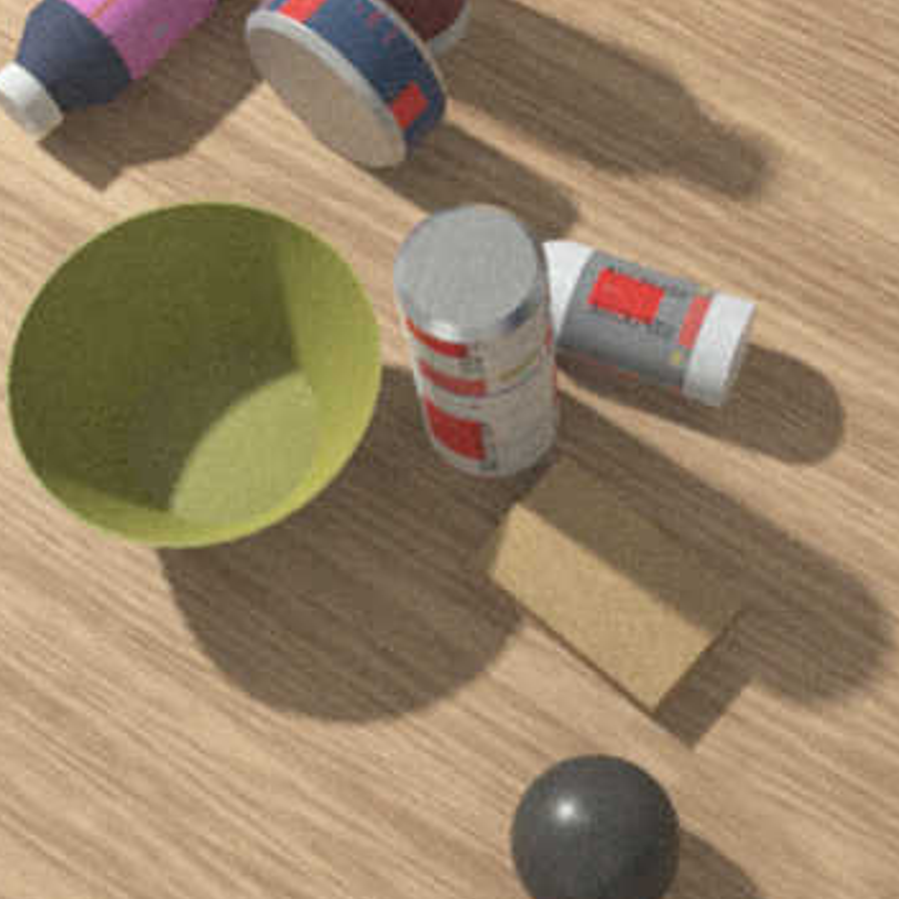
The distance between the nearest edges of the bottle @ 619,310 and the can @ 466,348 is 4mm.
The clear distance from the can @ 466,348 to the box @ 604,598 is 8mm.
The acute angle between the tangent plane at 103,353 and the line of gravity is 27°.
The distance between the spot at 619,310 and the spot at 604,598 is 110mm.
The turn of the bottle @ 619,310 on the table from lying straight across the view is 23°.
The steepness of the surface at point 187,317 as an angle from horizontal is 62°.
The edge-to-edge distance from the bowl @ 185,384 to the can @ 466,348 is 11mm.
